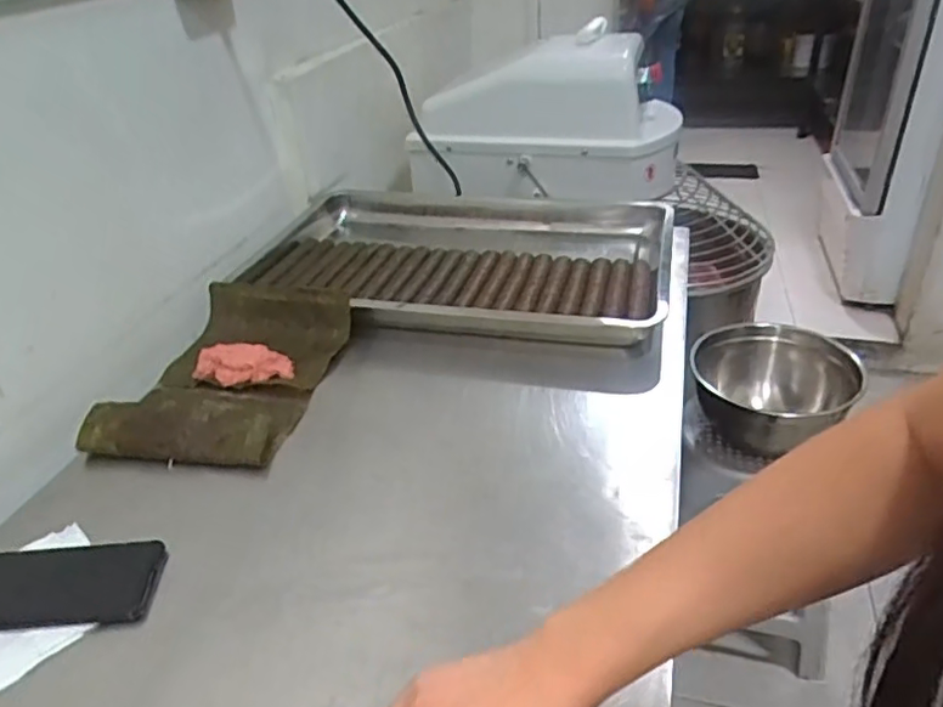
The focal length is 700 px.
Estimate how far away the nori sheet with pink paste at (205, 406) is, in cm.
81.0
